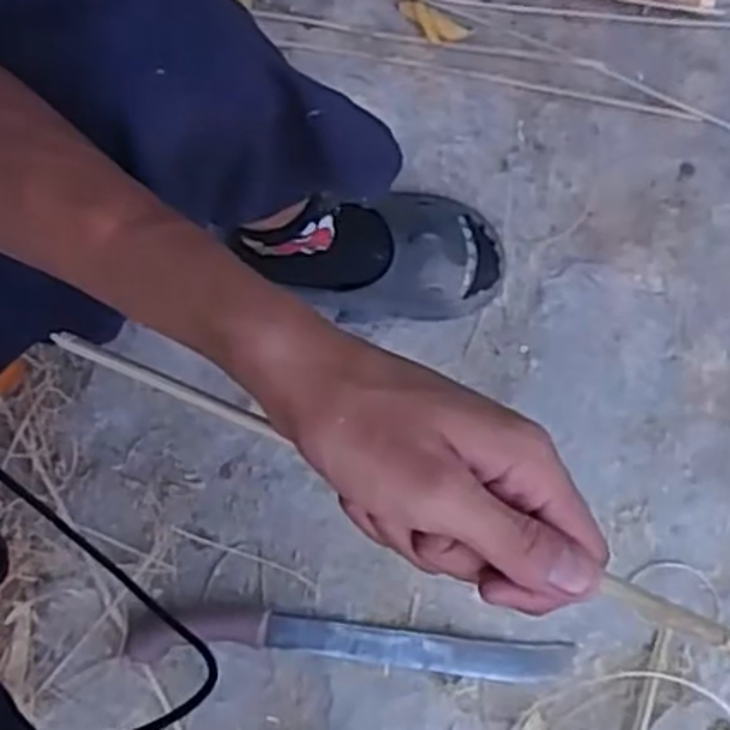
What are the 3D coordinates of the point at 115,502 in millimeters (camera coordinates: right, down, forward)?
(-249, 138, 965)

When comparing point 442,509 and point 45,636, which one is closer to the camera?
point 442,509

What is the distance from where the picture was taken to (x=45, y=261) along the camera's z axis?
0.423 m

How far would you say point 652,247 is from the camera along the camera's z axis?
1060mm

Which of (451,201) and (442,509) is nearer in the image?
(442,509)

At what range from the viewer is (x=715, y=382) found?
3.399 ft

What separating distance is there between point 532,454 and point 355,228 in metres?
0.647

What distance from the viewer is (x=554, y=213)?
3.473 ft

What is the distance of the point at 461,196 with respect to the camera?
41.56 inches

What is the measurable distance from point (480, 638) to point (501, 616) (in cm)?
3.2

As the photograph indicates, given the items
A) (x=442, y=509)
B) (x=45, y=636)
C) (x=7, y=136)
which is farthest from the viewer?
(x=45, y=636)

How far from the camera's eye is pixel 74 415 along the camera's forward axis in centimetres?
96.5

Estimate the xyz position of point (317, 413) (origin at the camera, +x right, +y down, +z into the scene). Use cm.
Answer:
(-1.7, 1.7, 34.1)

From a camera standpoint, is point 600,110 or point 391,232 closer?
point 391,232

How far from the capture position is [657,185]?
42.21 inches

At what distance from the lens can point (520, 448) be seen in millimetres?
351

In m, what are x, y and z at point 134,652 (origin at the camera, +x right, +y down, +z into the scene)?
(-0.218, 0.271, 0.917)

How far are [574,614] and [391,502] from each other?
0.709 m

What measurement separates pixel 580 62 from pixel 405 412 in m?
0.857

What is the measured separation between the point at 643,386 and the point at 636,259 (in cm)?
13.6

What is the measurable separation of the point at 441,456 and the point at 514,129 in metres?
0.798

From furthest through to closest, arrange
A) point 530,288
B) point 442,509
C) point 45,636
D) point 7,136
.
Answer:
point 530,288 → point 45,636 → point 7,136 → point 442,509

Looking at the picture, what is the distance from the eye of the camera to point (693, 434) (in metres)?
1.020
